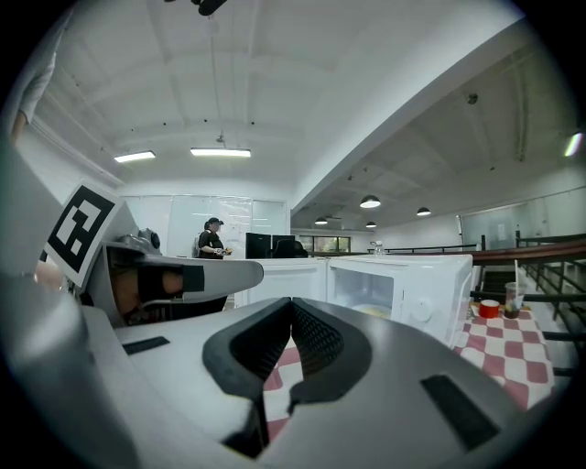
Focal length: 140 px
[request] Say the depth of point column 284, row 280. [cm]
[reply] 49.0 centimeters
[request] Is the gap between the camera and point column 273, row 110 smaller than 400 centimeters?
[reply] yes
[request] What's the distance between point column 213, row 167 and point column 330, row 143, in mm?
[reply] 3087 millimeters
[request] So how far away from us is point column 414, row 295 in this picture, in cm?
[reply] 19.2 centimeters
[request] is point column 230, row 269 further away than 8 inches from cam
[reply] no
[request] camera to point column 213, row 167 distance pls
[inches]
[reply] 126.6 inches
